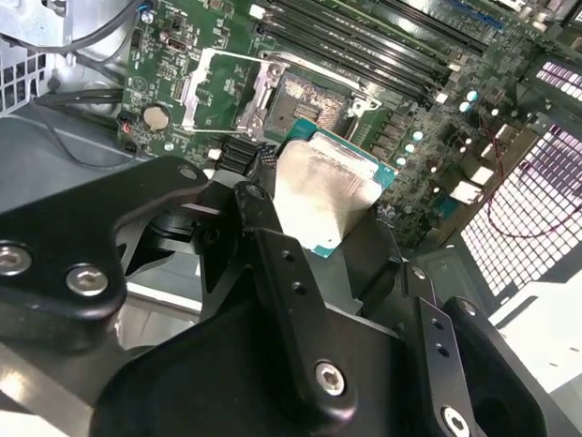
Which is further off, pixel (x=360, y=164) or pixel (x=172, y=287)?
Pixel (x=172, y=287)
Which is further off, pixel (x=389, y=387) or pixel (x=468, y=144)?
Pixel (x=468, y=144)
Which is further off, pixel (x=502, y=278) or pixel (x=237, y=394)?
Pixel (x=502, y=278)
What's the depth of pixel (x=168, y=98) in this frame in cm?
Around 30.1 cm
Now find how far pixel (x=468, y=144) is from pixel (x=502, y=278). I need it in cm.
Around 11.6 cm
